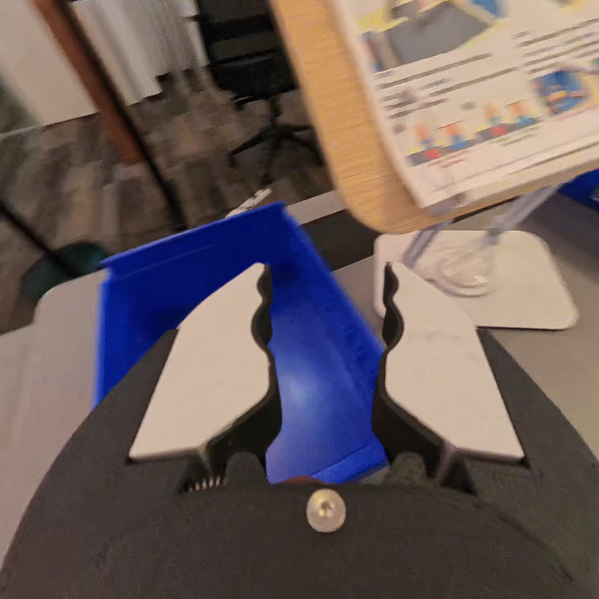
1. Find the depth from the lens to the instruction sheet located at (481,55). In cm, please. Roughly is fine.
Depth: 23 cm.
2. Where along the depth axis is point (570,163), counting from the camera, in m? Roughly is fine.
Estimated at 0.22 m.
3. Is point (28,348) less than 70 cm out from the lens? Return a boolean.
true
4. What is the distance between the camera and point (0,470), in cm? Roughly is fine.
39 cm from the camera.
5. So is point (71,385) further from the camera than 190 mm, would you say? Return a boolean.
true
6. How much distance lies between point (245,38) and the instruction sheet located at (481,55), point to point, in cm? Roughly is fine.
It's about 209 cm.
